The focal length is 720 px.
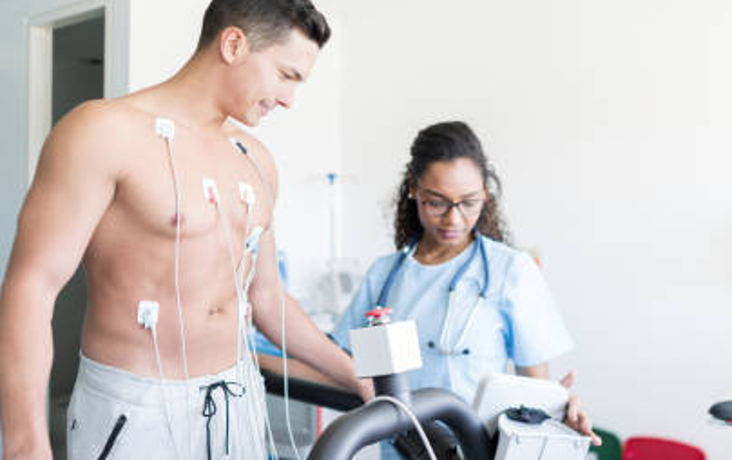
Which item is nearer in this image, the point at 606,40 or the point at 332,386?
the point at 332,386

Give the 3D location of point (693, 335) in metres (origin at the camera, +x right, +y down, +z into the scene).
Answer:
(1.20, 0.39, 2.66)

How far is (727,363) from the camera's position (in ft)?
8.49

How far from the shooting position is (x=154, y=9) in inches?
106

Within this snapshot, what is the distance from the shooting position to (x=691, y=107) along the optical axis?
8.80ft

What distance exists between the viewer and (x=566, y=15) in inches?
117

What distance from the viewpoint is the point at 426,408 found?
79cm

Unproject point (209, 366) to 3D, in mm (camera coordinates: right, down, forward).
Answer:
(-279, 244, 1272)

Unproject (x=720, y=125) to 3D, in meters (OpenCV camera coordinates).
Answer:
(1.28, -0.38, 2.63)

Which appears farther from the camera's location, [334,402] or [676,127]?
[676,127]

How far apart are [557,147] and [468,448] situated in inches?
90.5

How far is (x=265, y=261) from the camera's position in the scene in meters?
1.49

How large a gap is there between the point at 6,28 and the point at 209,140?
7.37 ft

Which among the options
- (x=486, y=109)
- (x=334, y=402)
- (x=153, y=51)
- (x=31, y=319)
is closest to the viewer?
(x=31, y=319)

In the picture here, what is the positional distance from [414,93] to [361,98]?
0.30m

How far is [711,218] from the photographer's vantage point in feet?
8.65

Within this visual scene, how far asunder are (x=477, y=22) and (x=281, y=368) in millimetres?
2263

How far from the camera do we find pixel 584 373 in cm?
288

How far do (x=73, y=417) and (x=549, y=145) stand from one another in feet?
7.48

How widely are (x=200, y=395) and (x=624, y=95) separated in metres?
2.20

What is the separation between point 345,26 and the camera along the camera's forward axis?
3617mm

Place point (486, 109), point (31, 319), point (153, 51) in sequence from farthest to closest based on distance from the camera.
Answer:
point (486, 109), point (153, 51), point (31, 319)

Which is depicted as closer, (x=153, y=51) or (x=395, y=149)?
(x=153, y=51)
